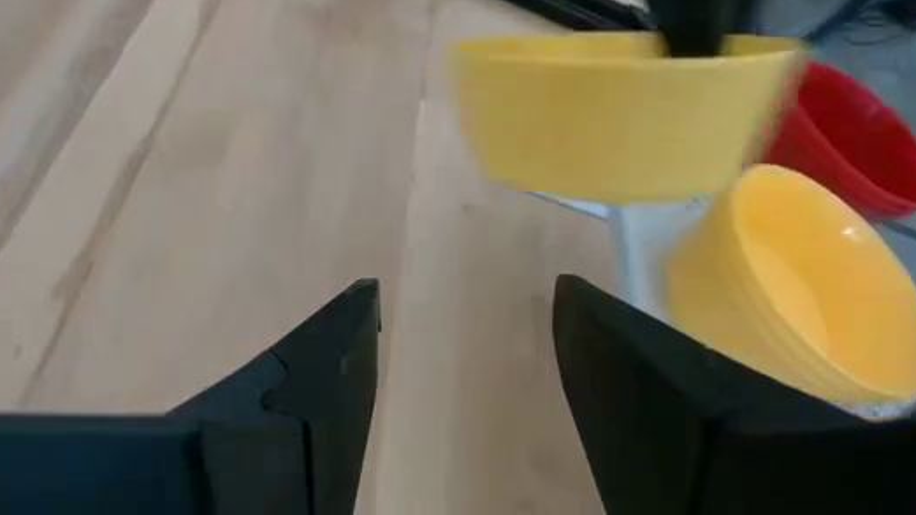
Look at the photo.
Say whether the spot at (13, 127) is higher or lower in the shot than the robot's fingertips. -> Higher.
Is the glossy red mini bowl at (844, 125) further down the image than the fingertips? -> No.
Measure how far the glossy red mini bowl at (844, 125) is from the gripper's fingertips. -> 43.0 cm.
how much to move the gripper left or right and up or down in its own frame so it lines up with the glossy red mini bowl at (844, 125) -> 30.3 cm right, 3.5 cm down.
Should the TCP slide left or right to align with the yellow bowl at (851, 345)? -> Right.
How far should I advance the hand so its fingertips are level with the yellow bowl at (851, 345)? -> 12.9 cm.
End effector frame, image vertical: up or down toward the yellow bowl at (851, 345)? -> Down.
